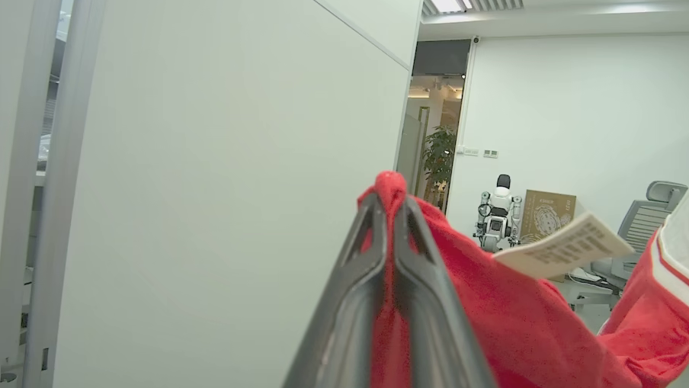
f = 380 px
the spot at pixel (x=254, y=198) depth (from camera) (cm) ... 82.1
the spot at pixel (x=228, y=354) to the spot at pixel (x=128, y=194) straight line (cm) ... 42.4
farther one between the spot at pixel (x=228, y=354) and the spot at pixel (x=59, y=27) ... spot at pixel (x=228, y=354)
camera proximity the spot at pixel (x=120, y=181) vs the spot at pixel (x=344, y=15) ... spot at pixel (x=120, y=181)
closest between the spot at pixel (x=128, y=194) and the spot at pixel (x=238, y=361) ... spot at pixel (x=128, y=194)
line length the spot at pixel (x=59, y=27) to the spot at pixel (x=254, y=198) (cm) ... 43.5
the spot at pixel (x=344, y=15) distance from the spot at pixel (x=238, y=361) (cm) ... 84.2
